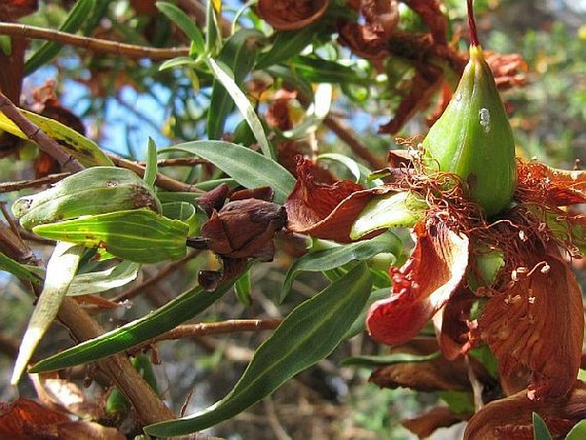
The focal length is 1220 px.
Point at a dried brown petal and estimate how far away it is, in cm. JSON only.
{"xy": [538, 324], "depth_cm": 13.0}
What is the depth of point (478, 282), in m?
0.133
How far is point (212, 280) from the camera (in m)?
0.132
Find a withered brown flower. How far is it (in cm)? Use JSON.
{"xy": [238, 229], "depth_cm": 13.0}
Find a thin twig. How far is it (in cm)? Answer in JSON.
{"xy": [210, 330], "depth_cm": 14.4}
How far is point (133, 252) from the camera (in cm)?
12.8
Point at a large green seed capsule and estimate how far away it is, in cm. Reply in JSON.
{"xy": [476, 139], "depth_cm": 12.9}
